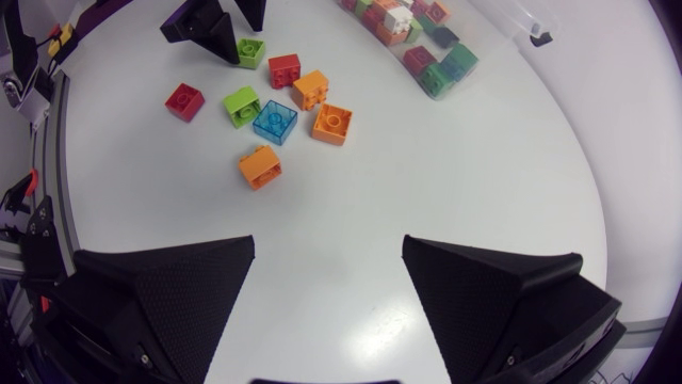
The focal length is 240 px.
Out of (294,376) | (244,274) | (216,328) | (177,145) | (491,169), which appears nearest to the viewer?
(216,328)

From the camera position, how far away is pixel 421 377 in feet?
0.60

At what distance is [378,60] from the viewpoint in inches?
11.36

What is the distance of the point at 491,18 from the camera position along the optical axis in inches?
5.45

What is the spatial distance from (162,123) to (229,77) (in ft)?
0.32

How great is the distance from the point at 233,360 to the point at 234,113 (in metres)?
0.24

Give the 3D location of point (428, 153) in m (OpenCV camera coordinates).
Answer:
(0.110, -0.030, 0.258)

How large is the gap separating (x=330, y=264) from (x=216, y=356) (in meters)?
0.15

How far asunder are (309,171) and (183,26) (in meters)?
0.19

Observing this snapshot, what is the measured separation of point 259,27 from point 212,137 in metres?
0.16

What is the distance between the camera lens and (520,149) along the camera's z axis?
0.950 ft

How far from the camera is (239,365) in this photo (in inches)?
6.57

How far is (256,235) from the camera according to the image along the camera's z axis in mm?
208

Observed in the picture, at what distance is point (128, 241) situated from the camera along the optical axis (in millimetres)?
182

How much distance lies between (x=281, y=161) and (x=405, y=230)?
0.455ft

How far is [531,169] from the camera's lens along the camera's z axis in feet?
0.93

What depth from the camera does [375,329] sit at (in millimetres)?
196

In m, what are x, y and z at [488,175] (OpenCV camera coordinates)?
(0.201, -0.005, 0.263)

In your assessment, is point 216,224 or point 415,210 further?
point 415,210

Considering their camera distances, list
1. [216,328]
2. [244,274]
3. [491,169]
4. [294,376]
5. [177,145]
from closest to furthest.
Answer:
1. [216,328]
2. [244,274]
3. [294,376]
4. [177,145]
5. [491,169]

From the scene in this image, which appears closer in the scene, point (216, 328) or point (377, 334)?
point (216, 328)

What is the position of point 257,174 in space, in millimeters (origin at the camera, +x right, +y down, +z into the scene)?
(-60, -4, 192)
